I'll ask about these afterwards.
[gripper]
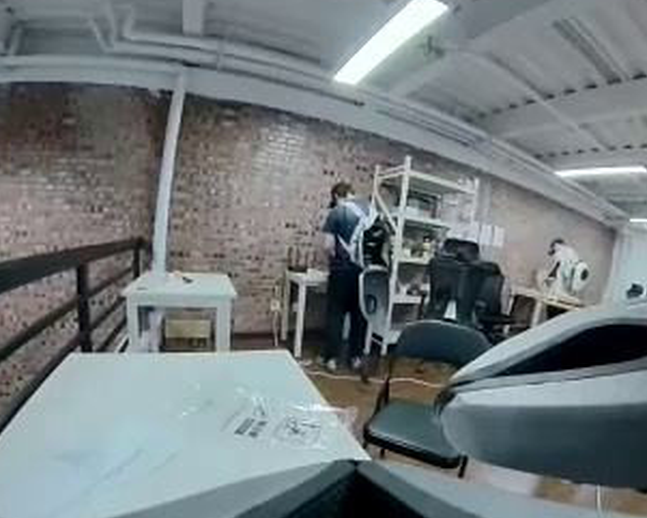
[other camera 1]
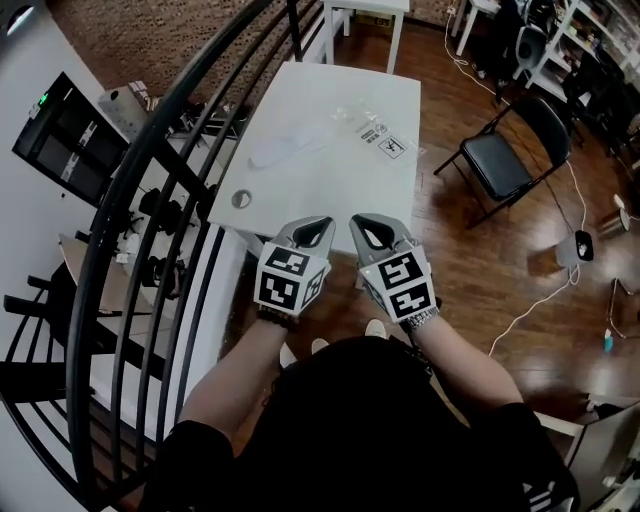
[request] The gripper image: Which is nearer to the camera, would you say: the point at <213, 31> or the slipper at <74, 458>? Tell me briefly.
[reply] The slipper at <74, 458>.
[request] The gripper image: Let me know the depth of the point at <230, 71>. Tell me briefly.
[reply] Close to 3.02 meters.
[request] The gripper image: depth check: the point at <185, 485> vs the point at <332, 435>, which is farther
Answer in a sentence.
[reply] The point at <332, 435> is further away.
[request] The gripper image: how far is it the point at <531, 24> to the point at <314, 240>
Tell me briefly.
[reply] Roughly 2.65 meters in a straight line.
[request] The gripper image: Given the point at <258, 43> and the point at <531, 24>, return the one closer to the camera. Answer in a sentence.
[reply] The nearer one is the point at <531, 24>.
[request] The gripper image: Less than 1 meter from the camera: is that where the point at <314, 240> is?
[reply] no
